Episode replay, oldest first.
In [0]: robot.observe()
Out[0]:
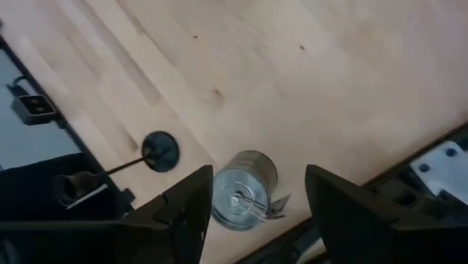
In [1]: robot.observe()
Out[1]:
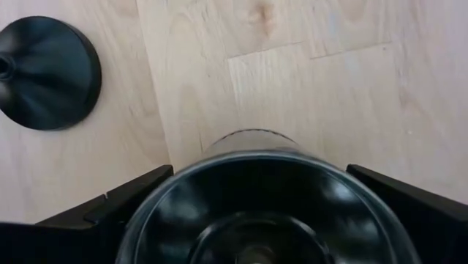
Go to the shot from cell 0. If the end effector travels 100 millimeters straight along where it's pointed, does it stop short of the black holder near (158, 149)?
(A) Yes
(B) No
A
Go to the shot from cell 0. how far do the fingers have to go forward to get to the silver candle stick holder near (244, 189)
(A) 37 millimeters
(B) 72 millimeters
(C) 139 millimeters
C
